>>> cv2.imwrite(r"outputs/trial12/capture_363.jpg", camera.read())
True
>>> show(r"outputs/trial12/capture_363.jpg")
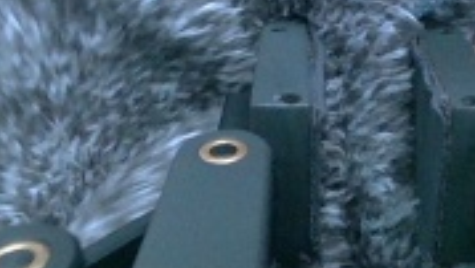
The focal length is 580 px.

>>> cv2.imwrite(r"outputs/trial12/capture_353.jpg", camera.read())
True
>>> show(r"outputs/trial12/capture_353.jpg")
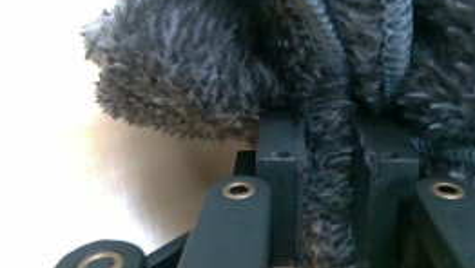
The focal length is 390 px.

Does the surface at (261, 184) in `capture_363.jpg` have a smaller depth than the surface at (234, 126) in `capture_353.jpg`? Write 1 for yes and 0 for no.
1
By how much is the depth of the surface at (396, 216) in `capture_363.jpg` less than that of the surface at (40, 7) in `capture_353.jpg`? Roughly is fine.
9 cm.
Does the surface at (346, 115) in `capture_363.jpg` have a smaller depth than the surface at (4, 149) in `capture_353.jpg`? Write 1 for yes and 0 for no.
1
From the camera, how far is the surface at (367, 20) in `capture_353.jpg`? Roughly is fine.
Approximately 8 cm.
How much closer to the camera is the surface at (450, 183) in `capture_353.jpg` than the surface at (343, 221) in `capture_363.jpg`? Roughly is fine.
2 cm.
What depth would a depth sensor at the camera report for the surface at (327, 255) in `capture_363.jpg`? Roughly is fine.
Approximately 9 cm.
